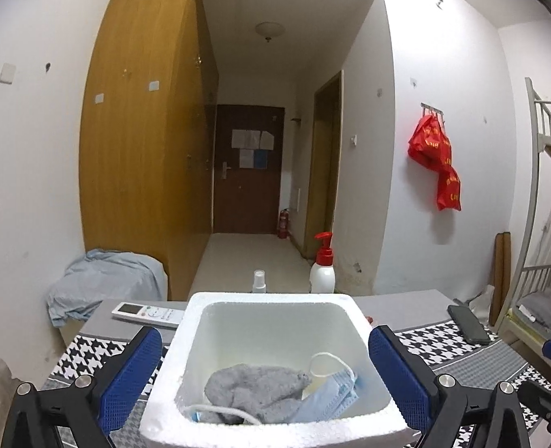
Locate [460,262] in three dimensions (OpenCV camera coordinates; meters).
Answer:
(1.463, 0.246, 1.557)

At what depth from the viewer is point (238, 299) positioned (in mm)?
246

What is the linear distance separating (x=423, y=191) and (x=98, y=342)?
1.69 meters

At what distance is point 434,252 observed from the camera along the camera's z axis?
1.49 m

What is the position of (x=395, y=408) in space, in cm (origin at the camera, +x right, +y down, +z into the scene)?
(7.7, 11.0, 11.0)

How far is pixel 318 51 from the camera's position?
8.087 feet

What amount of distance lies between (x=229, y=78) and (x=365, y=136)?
9.230 feet

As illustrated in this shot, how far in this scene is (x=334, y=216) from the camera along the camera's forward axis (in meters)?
2.21

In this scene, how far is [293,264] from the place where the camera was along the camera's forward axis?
2874 mm

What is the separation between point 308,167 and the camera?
2.99 meters

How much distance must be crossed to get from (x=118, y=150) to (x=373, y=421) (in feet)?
5.02

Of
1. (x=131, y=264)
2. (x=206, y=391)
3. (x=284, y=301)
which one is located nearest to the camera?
(x=206, y=391)

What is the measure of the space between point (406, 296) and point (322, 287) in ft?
1.21

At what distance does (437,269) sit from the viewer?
1.53 metres

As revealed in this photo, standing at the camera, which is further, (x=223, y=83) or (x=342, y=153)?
(x=223, y=83)

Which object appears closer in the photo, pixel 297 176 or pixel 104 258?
pixel 104 258

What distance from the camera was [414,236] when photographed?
4.708 feet
